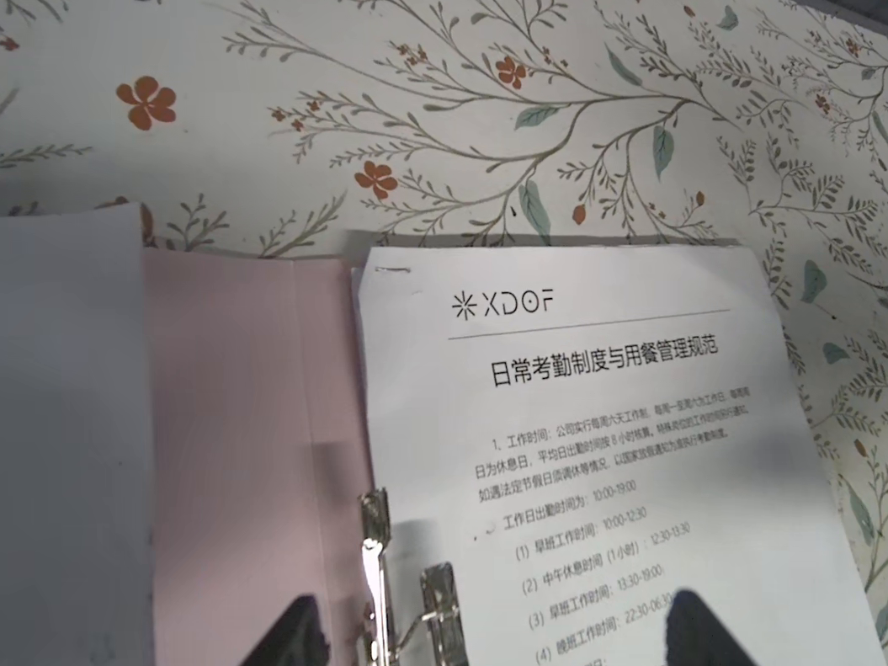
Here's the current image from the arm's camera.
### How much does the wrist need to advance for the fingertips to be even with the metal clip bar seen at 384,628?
43 mm

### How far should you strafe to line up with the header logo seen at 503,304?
6 mm to the right

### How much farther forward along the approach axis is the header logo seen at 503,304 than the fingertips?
127 mm

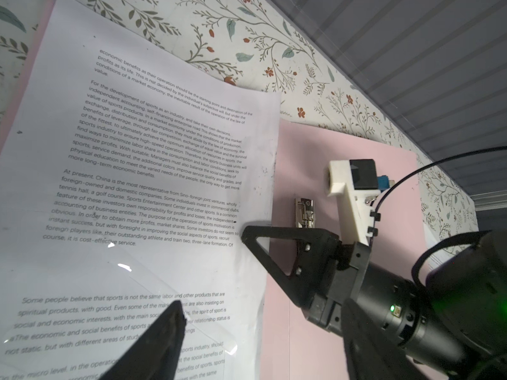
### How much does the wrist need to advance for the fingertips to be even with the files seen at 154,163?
127 mm

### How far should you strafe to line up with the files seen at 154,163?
97 mm to the left

